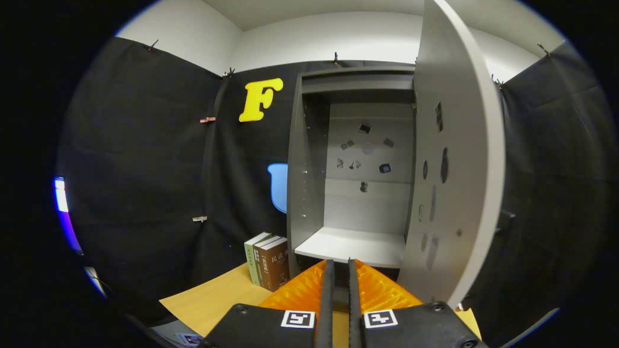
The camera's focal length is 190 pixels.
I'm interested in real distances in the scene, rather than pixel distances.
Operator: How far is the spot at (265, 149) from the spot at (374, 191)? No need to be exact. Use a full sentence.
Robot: The straight-line distance between the spot at (265, 149) and the spot at (374, 191) is 57 cm.
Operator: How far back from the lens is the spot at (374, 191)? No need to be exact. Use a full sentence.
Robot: The z-distance from the camera to the spot at (374, 191) is 72 cm.
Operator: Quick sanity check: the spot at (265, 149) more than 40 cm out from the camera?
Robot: Yep
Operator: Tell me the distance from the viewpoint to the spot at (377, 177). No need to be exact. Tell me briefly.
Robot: The depth of the spot at (377, 177) is 71 cm.
